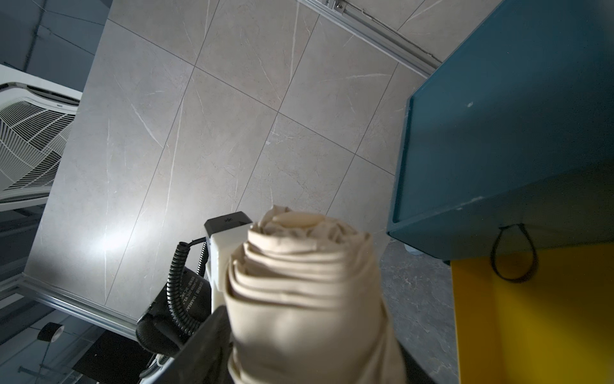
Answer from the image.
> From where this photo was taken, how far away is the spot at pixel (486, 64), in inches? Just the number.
7.6
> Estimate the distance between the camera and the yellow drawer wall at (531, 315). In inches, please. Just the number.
8.4
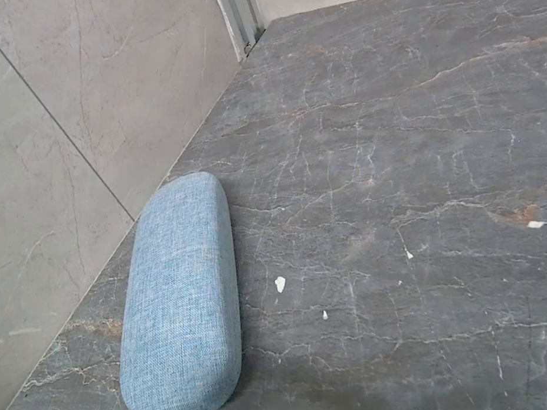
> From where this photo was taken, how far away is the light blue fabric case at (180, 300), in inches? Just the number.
7.7
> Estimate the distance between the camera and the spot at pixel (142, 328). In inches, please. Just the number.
7.6
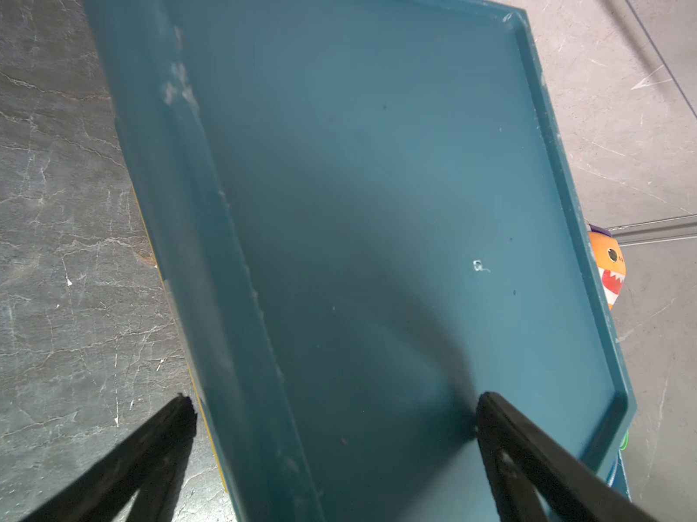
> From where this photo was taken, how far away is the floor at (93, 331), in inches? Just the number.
8.4
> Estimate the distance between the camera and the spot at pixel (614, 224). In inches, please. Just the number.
27.8
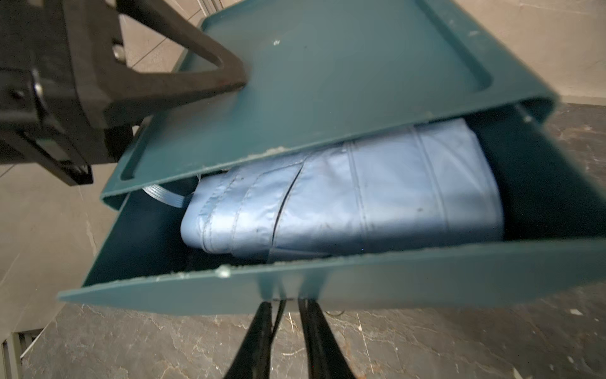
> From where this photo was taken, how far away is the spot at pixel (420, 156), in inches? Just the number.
3.2
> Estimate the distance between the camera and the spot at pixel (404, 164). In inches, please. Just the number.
3.2
